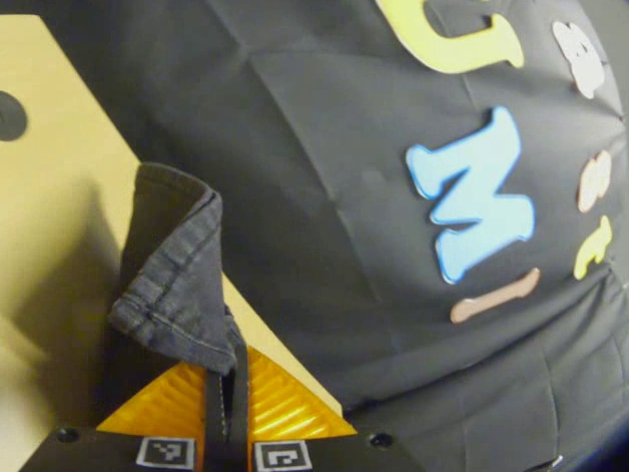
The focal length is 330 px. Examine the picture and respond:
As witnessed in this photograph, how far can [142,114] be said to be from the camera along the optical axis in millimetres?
500

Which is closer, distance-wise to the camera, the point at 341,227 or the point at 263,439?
the point at 263,439

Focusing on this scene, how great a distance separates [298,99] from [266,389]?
1.794ft

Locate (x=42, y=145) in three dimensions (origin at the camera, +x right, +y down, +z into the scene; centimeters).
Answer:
(-27.2, -10.5, 22.6)

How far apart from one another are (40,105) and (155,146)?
30.5 cm

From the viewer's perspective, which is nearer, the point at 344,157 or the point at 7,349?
the point at 7,349

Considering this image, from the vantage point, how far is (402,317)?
827mm

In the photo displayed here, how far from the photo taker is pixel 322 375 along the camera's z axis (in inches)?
37.03

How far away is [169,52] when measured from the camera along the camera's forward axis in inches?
17.95

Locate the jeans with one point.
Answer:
[177, 271]

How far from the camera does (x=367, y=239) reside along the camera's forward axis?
0.69 meters

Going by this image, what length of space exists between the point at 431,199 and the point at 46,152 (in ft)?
2.20

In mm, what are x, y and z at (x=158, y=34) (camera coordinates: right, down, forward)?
(-265, -433, 435)

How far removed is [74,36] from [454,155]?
845 mm

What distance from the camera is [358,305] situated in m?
0.79

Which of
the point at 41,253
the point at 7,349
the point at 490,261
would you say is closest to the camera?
the point at 7,349

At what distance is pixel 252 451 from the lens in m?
0.07

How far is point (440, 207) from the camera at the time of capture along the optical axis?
0.66 meters
